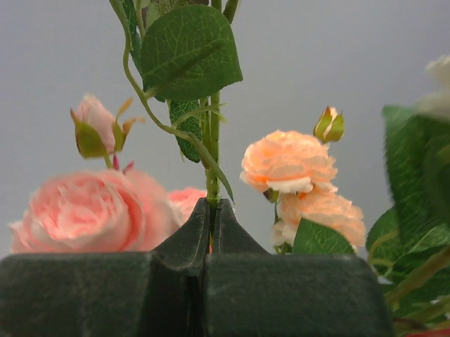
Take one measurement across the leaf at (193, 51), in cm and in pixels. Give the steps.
Real size ≈ 3.5 cm
Edges: (141, 64), (234, 41)
Size in pixels = √((234 - 141)² + (64 - 41)²) = 96 px
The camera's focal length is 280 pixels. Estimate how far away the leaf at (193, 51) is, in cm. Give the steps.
Distance = focal length × real size / size in pixels = 280 × 3.5 / 96 = 10.2 cm
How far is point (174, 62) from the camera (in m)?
0.100
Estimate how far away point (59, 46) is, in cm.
48.9
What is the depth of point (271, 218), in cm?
57.0
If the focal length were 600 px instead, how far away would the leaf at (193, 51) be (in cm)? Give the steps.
Distance = focal length × real size / size in pixels = 600 × 3.5 / 96 = 21.9 cm
